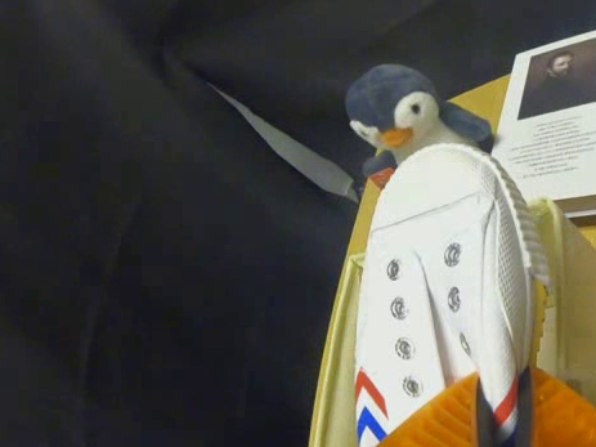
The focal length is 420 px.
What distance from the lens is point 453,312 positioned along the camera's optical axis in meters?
0.135

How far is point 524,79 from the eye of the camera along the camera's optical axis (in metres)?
0.445

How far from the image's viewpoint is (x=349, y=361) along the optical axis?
0.319m

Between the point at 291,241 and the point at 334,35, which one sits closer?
the point at 334,35

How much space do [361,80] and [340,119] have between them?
1.781 feet

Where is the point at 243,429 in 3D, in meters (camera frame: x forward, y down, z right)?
(0.883, 0.524, -0.184)

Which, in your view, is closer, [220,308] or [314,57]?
[314,57]

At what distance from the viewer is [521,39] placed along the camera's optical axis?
23.24 inches

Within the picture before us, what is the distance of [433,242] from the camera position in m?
0.154

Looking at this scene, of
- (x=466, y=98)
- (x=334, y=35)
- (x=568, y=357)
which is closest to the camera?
(x=568, y=357)

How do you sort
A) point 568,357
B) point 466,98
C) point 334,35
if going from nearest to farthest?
1. point 568,357
2. point 466,98
3. point 334,35

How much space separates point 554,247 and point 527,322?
99 mm

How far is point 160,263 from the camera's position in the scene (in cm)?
91.6

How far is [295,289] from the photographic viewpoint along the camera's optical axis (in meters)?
1.048

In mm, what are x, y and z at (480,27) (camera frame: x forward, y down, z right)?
(610, -394, 281)

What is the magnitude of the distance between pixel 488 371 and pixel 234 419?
0.921 m

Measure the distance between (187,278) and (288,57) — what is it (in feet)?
1.904

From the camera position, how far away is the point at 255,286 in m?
1.009

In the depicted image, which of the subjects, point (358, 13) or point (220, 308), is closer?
point (358, 13)

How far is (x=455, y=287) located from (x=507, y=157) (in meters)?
0.326

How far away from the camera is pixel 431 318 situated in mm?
142

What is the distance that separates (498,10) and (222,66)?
65.1 centimetres

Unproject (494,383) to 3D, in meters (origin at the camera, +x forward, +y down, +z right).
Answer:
(0.110, 0.057, 0.054)
